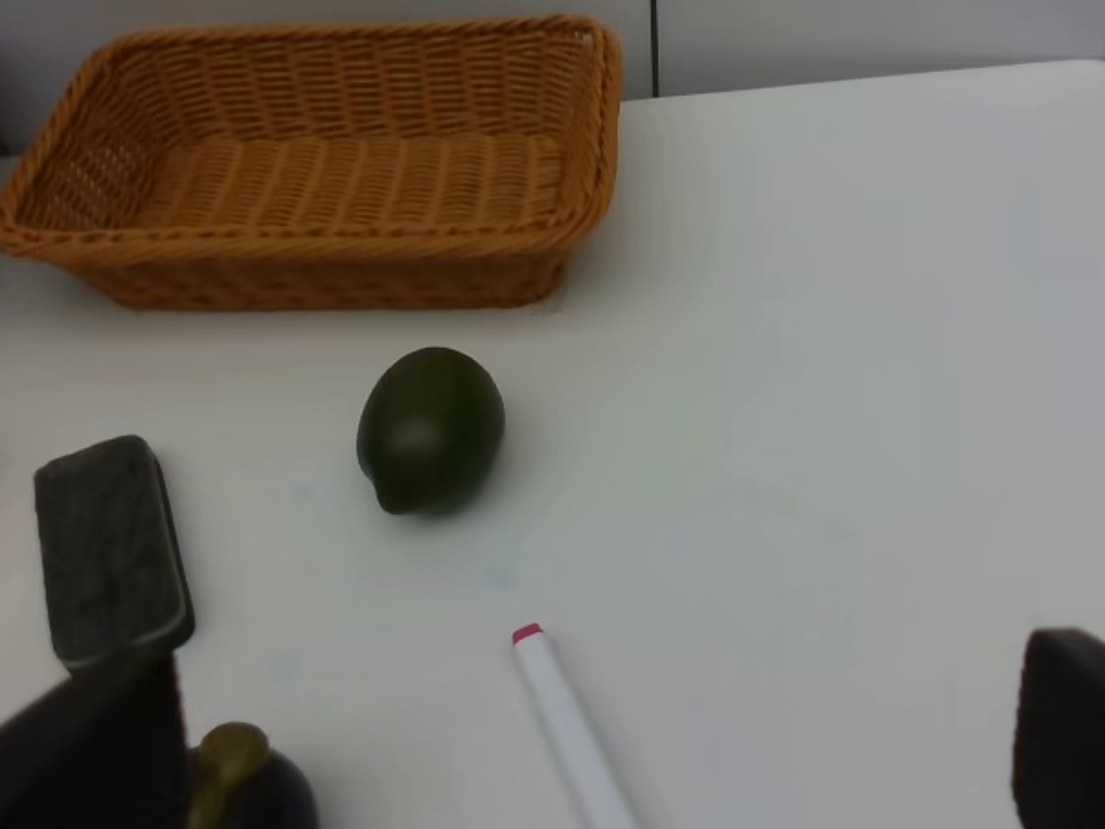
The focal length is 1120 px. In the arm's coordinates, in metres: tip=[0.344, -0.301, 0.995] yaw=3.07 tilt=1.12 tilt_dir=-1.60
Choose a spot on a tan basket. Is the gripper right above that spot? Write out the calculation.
Tan basket: at (311, 269)
Where the gripper would land: below the picture
Gap right in the picture: about -0.131 m
Gap up in the picture: about 0.343 m
Picture right, in the arm's axes = (cos(yaw), sin(yaw)) = (cos(3.07), sin(3.07)) = (-0.997, 0.072)
Picture up, in the arm's axes = (-sin(yaw), cos(yaw)) = (-0.072, -0.997)
Move = gap right * picture right + gap up * picture up = -0.131 * (-0.997, 0.072) + 0.343 * (-0.072, -0.997) = (0.106, -0.351) m
Goal = tip + move = (0.344, -0.301) + (0.106, -0.351) = (0.450, -0.652) m
Distance to move = sqrt(0.106^2 + (-0.351)^2) = 0.367 m
Lined up (within 0.02 m)? 0.367 >= 0.02, so no
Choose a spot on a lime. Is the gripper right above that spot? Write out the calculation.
Lime: at (431, 429)
Where the gripper would land: below the picture
Gap right in the picture: about -0.064 m
Gap up in the picture: about 0.227 m
Picture right, in the arm's axes = (cos(yaw), sin(yaw)) = (cos(3.07), sin(3.07)) = (-0.997, 0.072)
Picture up, in the arm's axes = (-sin(yaw), cos(yaw)) = (-0.072, -0.997)
Move = gap right * picture right + gap up * picture up = -0.064 * (-0.997, 0.072) + 0.227 * (-0.072, -0.997) = (0.047, -0.231) m
Goal = tip + move = (0.344, -0.301) + (0.047, -0.231) = (0.391, -0.532) m
Distance to move = sqrt(0.047^2 + (-0.231)^2) = 0.236 m
Lined up (within 0.02 m)? 0.236 >= 0.02, so no
